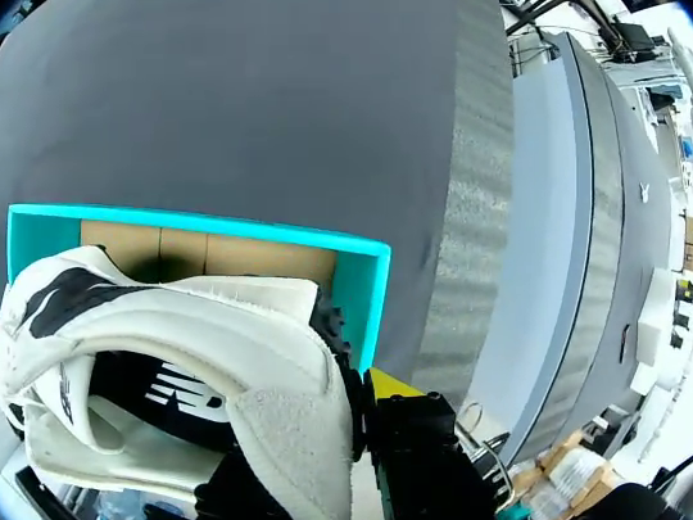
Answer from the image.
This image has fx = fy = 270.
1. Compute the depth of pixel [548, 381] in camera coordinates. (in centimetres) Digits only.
47.9
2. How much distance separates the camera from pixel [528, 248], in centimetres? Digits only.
59.0
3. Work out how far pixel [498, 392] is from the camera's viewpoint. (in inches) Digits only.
24.3
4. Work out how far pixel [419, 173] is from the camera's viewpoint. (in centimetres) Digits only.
31.5
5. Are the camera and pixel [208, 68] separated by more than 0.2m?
Yes.
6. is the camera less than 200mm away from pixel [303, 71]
No.
